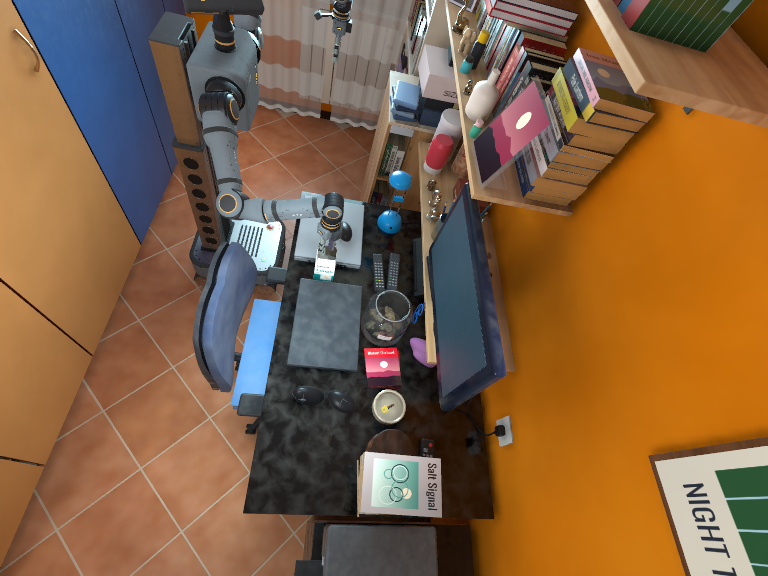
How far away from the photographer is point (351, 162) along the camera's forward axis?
2.988 metres

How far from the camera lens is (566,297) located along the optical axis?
104.5 cm

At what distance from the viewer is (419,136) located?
172.2cm

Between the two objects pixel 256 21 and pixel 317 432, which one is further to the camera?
pixel 256 21

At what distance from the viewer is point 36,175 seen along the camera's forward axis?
1.329 metres

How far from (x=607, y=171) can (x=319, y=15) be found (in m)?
1.208

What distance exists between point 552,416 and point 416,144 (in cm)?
128.6

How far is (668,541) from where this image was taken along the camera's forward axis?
683 millimetres

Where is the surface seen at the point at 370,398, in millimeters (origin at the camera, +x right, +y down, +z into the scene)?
(-47, 387, 1329)

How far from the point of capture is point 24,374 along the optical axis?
4.592ft

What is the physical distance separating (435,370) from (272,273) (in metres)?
0.764

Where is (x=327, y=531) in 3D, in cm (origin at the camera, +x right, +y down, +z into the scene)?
(-17.1, 73.6, 114.7)

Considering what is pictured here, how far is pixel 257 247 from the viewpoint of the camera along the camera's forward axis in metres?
2.116

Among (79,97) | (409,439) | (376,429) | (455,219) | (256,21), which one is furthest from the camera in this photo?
(79,97)

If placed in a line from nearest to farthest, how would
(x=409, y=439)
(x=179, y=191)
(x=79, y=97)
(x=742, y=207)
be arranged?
(x=742, y=207) → (x=409, y=439) → (x=79, y=97) → (x=179, y=191)

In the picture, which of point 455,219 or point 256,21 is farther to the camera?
point 256,21

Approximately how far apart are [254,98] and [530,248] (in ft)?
3.703

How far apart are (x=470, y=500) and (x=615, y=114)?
3.822 ft

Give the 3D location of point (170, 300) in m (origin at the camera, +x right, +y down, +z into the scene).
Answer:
(-1.188, 0.070, 2.110)

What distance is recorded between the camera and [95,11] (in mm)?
1521

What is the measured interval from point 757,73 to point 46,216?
6.588ft

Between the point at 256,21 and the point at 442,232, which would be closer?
the point at 442,232

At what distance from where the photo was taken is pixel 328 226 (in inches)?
48.93
